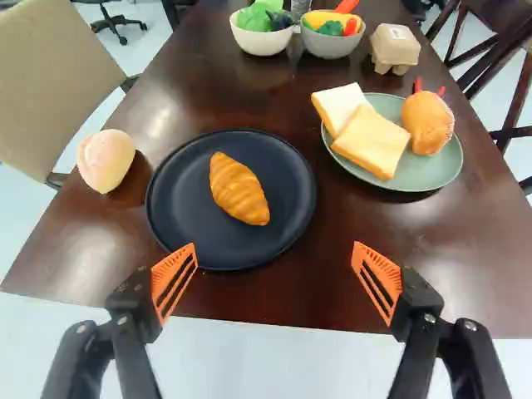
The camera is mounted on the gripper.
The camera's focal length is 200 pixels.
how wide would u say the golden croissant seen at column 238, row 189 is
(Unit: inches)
2.7 in
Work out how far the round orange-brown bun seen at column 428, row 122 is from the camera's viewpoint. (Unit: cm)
33.9 cm
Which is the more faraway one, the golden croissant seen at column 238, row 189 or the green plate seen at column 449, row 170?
The green plate
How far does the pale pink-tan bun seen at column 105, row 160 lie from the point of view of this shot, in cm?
28.8 cm
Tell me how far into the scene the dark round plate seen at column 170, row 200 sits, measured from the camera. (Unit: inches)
11.9 in
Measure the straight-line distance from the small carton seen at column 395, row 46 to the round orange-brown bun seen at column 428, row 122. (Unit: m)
0.254 m
